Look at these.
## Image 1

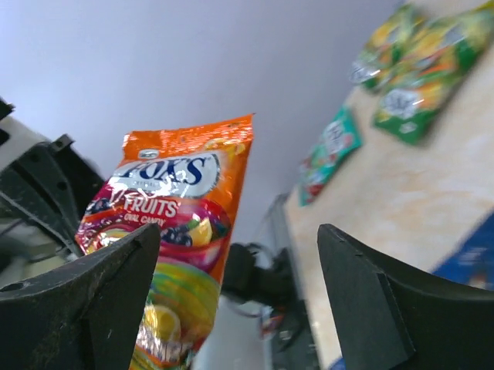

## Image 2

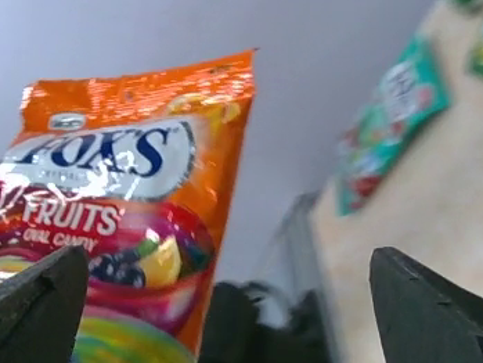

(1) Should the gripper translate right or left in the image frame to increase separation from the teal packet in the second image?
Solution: Left.
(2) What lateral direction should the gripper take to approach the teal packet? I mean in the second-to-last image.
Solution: Right.
